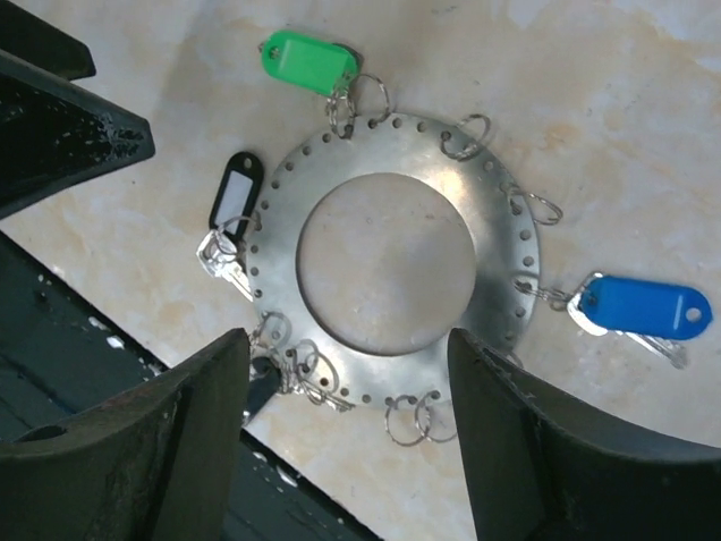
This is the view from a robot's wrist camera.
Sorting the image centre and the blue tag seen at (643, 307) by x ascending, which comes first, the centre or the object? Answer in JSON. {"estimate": "the centre"}
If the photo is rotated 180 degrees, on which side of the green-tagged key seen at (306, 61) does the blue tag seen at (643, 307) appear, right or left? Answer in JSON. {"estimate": "left"}
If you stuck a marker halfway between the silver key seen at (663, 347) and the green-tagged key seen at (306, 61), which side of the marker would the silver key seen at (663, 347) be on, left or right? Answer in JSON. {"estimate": "right"}
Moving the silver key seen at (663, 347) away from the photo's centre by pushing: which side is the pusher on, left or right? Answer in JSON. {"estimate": "left"}
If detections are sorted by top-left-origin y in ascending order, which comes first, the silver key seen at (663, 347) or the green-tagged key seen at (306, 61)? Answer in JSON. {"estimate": "the green-tagged key"}
